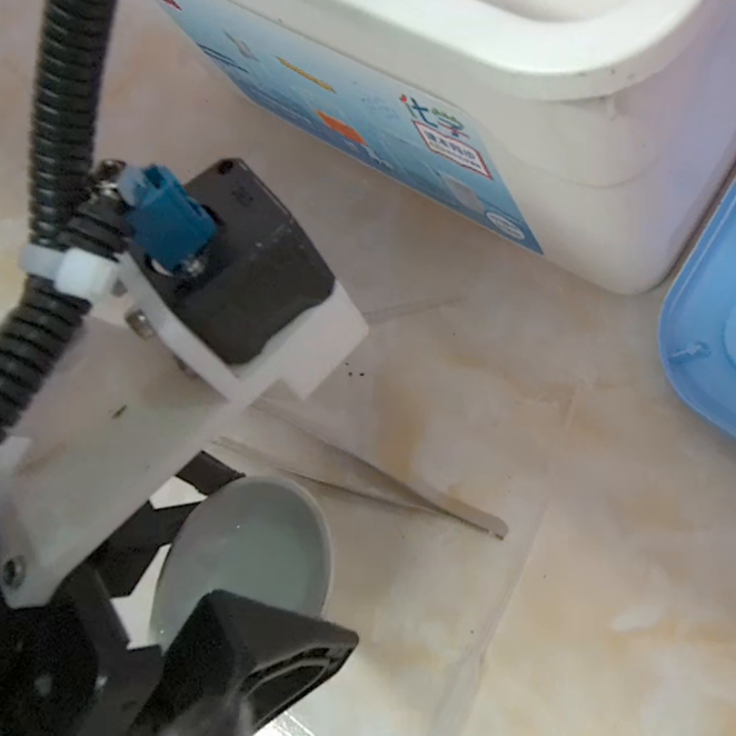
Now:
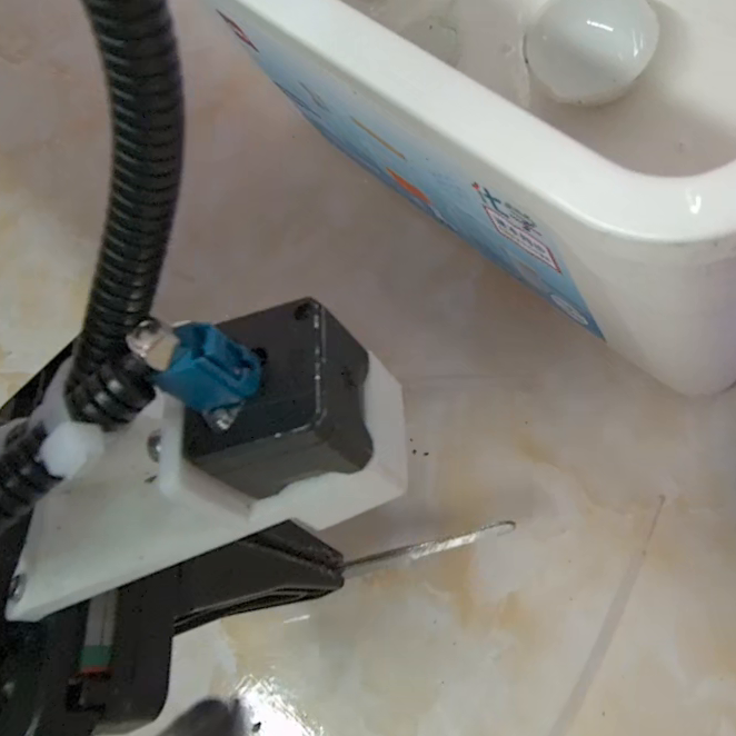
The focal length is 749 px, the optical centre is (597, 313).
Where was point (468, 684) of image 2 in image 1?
[418, 569]
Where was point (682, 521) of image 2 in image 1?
[603, 400]
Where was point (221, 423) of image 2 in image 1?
moved
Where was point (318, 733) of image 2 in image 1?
hidden
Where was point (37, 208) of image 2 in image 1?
out of view
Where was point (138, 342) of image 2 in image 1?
moved
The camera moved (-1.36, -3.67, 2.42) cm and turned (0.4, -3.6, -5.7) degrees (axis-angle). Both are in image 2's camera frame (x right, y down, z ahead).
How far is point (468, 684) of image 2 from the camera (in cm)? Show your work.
Same point in image 1: (418, 569)
Lens distortion: small, but non-square pixels can throw off triangulation
Depth by eye ≈ 27.2 cm
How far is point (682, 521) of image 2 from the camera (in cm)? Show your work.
Same point in image 1: (603, 400)
Lens distortion: small, but non-square pixels can throw off triangulation
Depth by eye ≈ 28.2 cm
